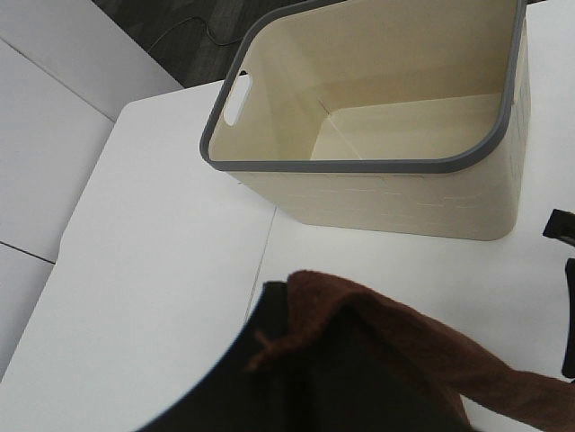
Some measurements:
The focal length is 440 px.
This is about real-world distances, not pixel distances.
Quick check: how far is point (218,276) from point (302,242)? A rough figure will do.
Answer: Somewhere around 16 cm.
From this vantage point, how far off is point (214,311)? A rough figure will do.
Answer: About 70 cm from the camera.
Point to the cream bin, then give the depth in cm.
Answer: (386,202), 50 cm
